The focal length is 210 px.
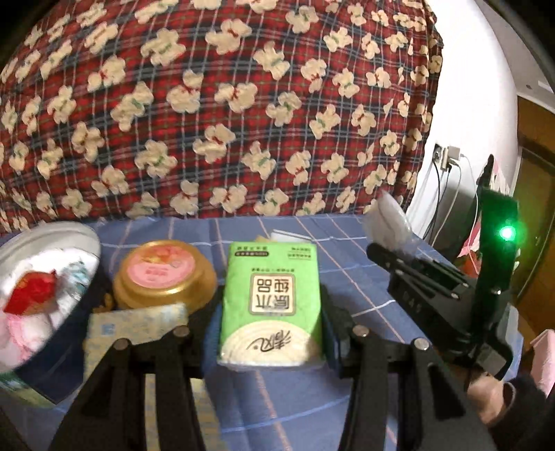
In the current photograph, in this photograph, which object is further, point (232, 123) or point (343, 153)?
point (343, 153)

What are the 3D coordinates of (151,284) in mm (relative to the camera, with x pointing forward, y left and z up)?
(177, 115, -45)

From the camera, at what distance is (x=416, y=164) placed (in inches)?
19.95

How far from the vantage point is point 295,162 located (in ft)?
1.43

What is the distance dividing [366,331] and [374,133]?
20.49 inches

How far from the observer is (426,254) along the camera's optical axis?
1.378 ft

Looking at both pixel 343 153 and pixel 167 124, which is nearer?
pixel 167 124

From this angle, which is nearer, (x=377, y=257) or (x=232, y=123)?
(x=377, y=257)

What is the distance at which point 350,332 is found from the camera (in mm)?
77

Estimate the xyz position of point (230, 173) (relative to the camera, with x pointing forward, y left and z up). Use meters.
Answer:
(0.400, 0.081, 0.125)

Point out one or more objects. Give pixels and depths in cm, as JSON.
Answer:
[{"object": "green tissue pack", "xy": [272, 295], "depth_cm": 10.0}]

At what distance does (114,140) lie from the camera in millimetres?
265

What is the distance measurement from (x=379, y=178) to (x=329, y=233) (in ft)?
0.81

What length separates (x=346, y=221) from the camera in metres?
0.51

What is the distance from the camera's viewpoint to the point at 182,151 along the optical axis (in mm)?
334

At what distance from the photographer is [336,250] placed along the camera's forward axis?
385mm

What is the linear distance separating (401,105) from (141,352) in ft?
2.29

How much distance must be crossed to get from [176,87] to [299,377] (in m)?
0.43
